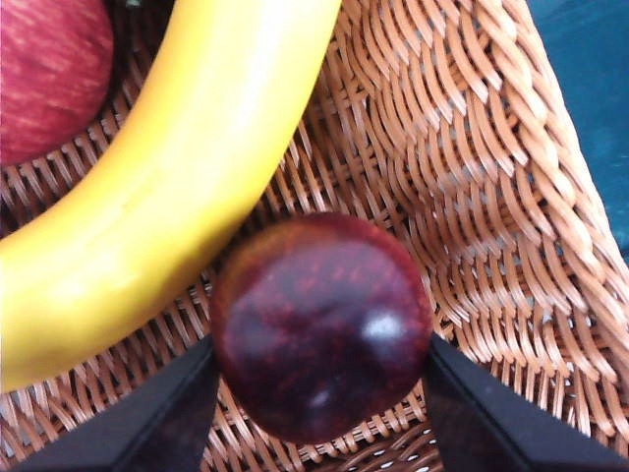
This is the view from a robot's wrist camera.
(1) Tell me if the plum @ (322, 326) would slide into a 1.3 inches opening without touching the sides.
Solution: No.
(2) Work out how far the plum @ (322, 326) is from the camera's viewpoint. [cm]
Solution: 9.6 centimetres.
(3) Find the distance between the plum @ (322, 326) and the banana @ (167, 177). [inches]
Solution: 2.1 inches.
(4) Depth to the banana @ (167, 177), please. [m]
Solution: 0.112 metres.
